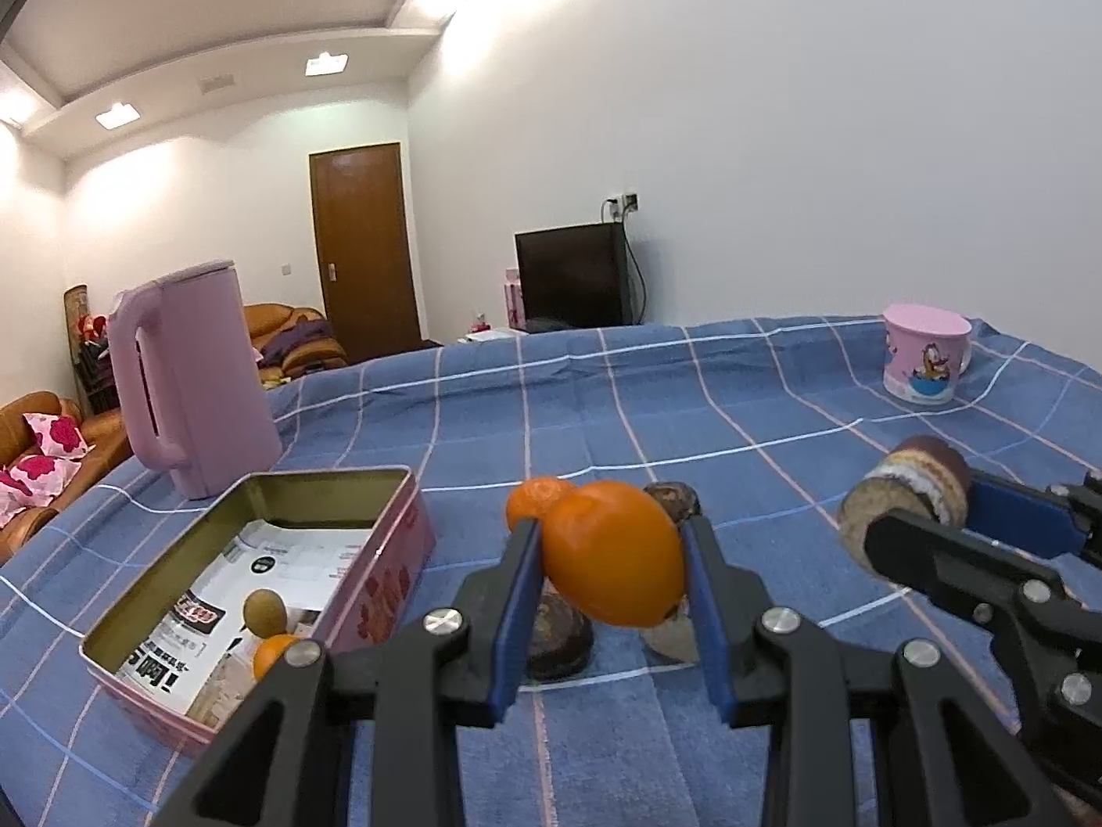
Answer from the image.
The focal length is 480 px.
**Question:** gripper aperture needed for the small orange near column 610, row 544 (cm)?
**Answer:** Something like 4 cm.

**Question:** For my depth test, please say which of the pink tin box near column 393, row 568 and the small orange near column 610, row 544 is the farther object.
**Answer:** My answer is the pink tin box.

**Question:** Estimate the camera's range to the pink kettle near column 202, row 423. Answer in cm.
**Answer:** Roughly 32 cm from the viewpoint.

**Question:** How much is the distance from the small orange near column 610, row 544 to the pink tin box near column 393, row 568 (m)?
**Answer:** They're about 0.16 m apart.

